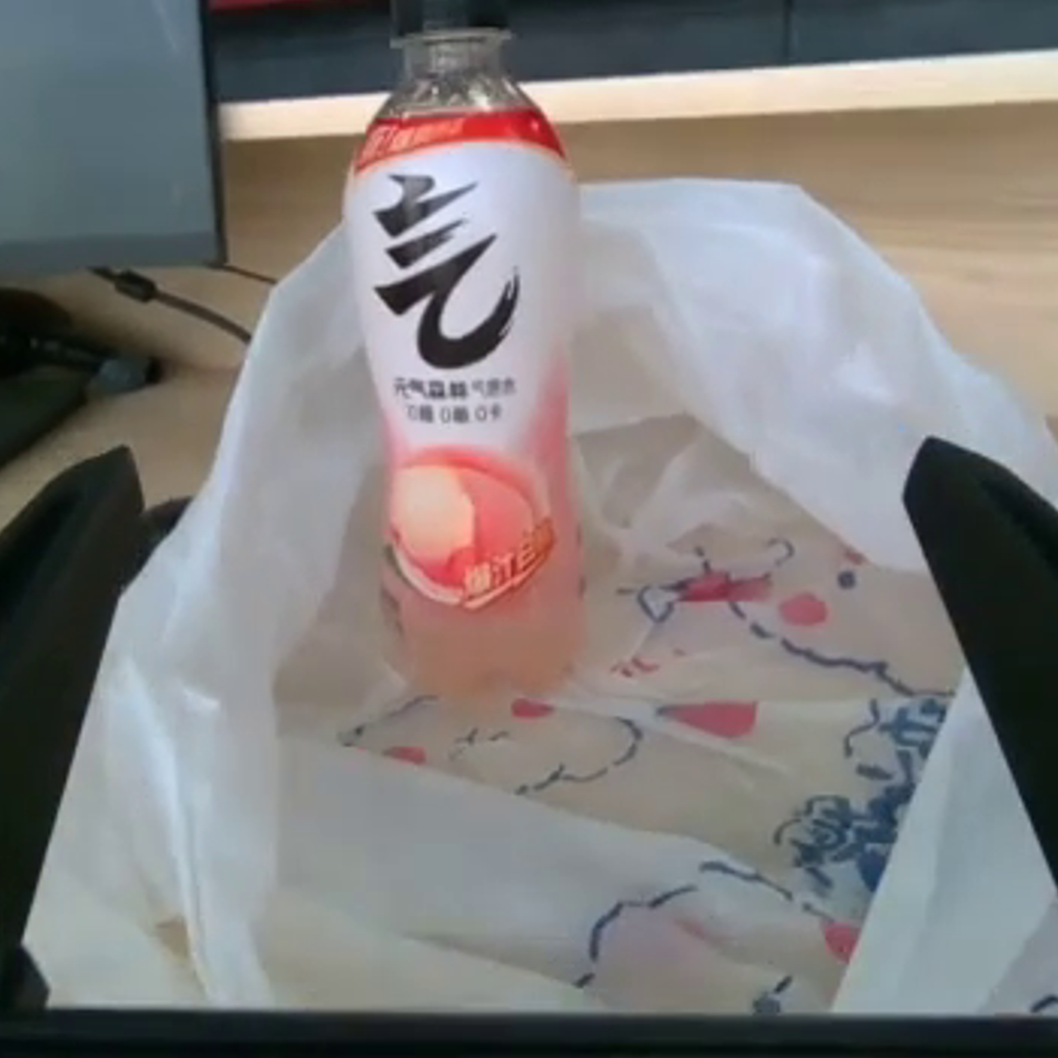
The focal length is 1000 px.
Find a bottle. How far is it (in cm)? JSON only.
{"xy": [457, 204], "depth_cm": 26.3}
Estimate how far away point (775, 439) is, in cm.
37.6
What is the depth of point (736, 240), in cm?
35.7
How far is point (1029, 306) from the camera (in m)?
0.516
